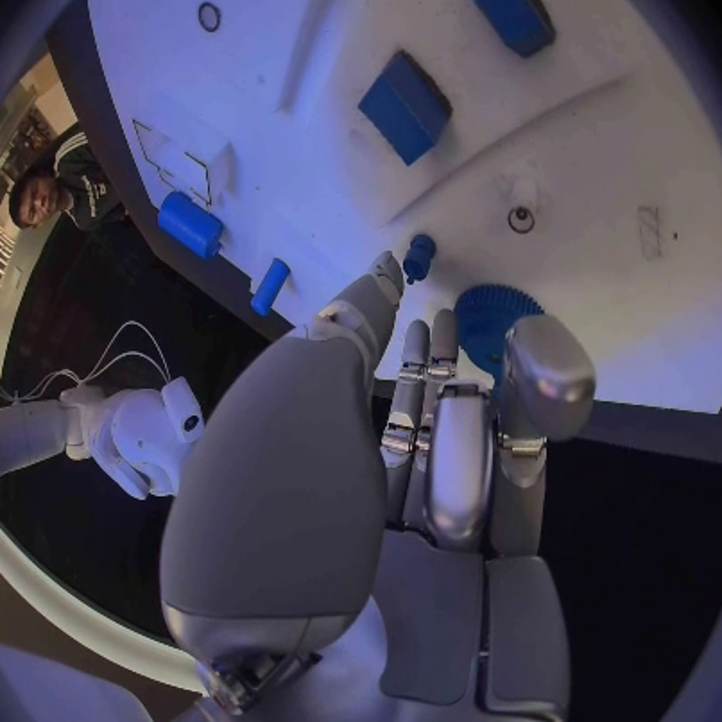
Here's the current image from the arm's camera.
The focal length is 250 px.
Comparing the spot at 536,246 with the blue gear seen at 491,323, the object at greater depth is the blue gear seen at 491,323.
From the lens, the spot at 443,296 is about 15.3 centimeters away.
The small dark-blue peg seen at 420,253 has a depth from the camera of 11.7 centimeters.
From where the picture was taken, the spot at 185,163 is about 11.1 centimeters away.
